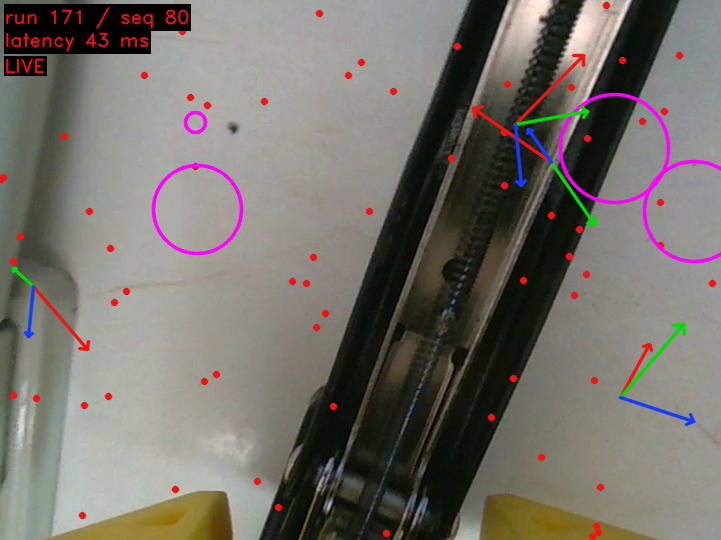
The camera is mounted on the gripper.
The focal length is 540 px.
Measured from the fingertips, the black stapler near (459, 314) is 44 mm away.
